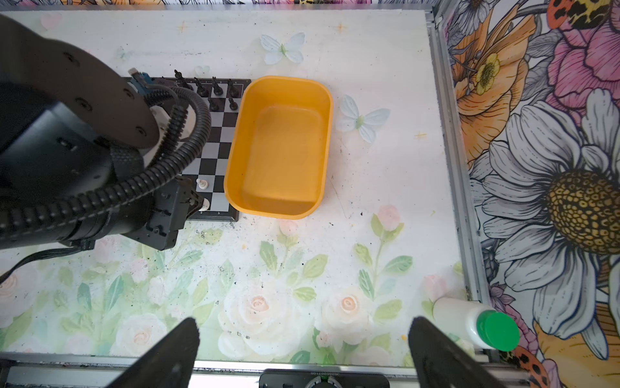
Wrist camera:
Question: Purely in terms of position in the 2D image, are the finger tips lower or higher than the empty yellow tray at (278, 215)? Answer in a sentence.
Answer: The finger tips are lower in the 2D image.

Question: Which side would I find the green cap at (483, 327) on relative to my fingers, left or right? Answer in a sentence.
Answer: From the hand's current position, the green cap at (483, 327) is to the right.

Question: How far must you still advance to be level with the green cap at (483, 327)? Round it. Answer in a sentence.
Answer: The forward offset of the green cap at (483, 327) from the gripper's fingertips along the approach axis is 11 centimetres.

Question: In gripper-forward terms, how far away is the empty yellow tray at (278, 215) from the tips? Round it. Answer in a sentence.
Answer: Along the tool axis, the empty yellow tray at (278, 215) sits beyond the tool tip by 23 centimetres.

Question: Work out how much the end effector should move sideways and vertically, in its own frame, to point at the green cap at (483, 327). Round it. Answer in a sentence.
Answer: To line the gripper up with the green cap at (483, 327) in its own frame, it should move 22 centimetres to the right and 15 centimetres down.

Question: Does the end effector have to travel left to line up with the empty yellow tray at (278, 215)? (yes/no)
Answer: yes

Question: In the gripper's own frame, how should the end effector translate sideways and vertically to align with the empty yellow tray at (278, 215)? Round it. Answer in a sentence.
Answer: In gripper coordinates, pointing the fingers straight at the empty yellow tray at (278, 215) calls for a shift of 4 centimetres to the left and 8 centimetres down.

